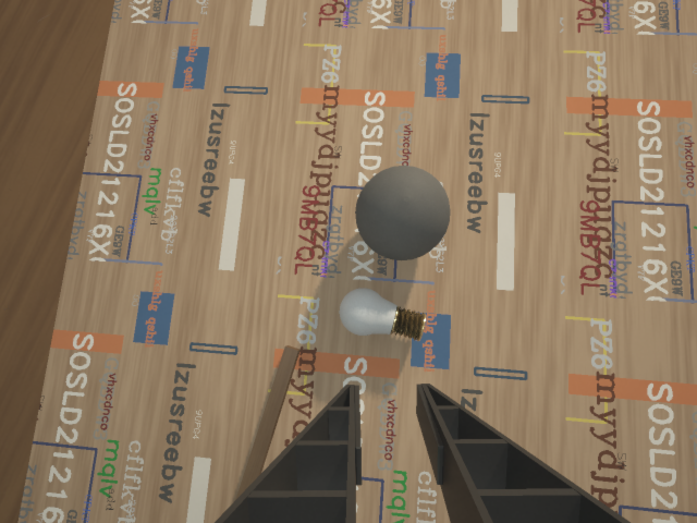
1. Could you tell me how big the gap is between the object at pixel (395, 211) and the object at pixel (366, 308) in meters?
0.020 m
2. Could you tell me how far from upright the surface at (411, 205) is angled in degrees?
81 degrees
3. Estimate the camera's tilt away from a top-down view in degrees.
9 degrees
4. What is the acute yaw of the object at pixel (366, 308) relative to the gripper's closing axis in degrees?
16 degrees
